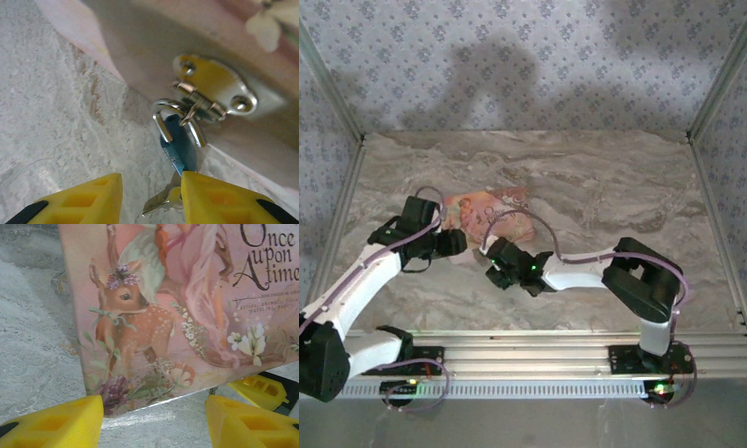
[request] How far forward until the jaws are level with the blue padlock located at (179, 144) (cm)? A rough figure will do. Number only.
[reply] 1
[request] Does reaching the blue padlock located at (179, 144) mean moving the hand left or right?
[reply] right
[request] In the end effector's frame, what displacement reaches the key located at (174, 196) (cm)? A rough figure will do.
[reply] 1 right; 2 down; 1 forward
